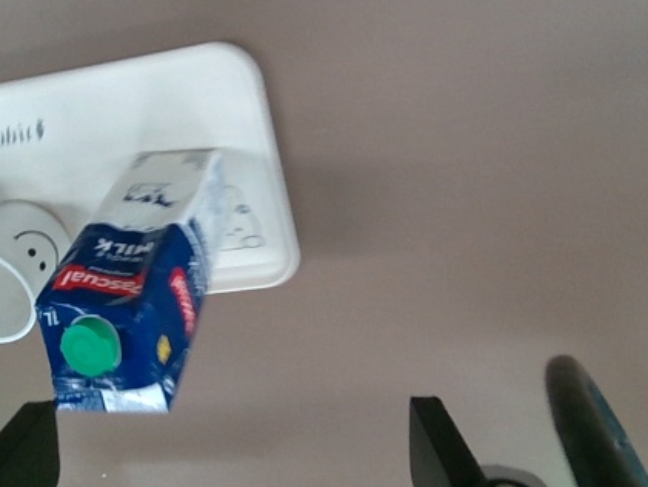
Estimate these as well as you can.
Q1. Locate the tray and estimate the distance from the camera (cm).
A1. (x=162, y=104), 47.6 cm

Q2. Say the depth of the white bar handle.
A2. This image doesn't seem to have a white bar handle in it.

